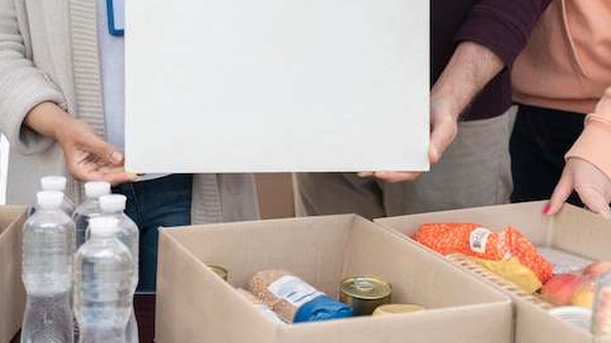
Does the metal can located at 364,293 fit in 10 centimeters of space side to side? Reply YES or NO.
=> YES.
